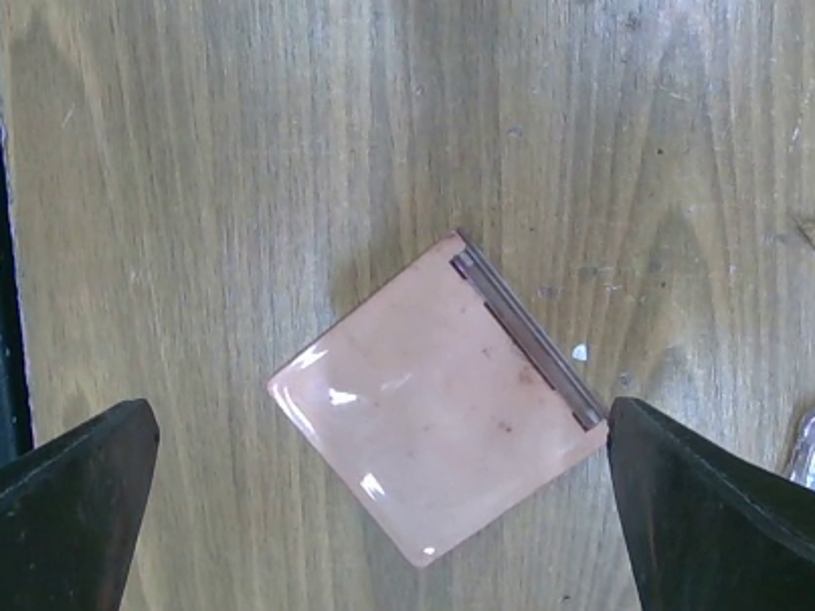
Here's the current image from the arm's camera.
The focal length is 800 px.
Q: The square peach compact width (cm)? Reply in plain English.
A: Width-wise, the square peach compact comes in at 6.6 cm.
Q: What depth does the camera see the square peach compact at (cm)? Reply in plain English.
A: In this image, the depth of the square peach compact is roughly 20.6 cm.
